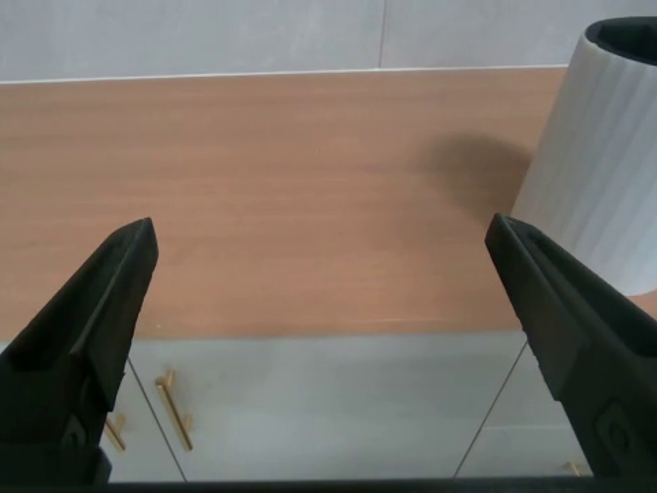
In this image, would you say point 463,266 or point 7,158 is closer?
point 463,266

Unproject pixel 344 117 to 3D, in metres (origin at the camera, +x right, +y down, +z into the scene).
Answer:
(0.022, -0.201, 0.696)

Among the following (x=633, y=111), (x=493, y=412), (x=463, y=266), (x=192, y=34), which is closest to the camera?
(x=633, y=111)

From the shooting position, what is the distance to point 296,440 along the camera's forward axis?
1.895 ft

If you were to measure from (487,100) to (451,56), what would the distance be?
146 millimetres

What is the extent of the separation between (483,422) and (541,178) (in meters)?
0.335

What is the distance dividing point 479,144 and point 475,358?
0.319 meters

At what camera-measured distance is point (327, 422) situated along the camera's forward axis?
0.545 m

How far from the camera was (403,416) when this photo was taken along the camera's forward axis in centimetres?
55.4

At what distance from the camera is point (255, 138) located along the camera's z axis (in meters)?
0.635

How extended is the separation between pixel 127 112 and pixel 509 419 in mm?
719

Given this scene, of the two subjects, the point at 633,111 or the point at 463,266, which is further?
the point at 463,266

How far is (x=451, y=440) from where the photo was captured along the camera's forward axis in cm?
62.6

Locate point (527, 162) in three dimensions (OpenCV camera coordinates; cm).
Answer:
(26.2, -11.2, 61.1)

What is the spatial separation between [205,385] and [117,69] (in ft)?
2.093

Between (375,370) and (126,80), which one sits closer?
(375,370)

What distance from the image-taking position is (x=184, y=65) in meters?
0.797

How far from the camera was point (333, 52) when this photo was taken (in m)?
0.816

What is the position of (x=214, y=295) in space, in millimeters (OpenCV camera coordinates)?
(-109, 46, 411)

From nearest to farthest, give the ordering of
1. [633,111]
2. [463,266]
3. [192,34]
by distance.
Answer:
[633,111], [463,266], [192,34]

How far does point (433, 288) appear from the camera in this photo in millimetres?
431

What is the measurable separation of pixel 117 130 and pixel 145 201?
207mm

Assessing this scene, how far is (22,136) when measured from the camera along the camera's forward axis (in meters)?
0.629
